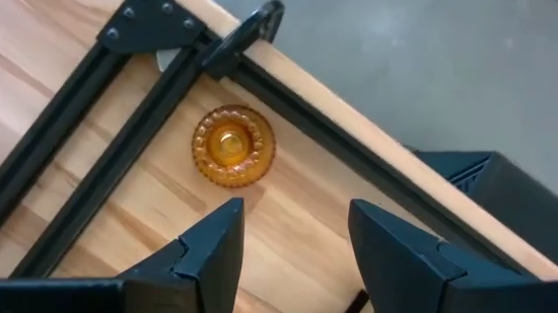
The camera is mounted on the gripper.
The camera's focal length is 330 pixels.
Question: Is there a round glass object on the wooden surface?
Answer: Yes, there is a round glass object on the wooden surface.

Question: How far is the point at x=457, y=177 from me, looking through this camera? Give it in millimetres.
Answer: 735

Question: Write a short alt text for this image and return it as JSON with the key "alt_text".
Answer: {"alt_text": "Black gripper fingers near a round amber glass dish on a wooden surface with black metal bars"}

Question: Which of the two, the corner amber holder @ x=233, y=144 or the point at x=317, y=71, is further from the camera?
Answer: point at x=317, y=71

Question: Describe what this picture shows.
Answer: A round amber glass piece with a beaded rim sits on a light wooden surface beside black metal bars, with two dark gripper fingers reaching in from the bottom of the view.

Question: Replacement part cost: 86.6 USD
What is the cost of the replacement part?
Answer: The replacement part costs 86.6 USD.

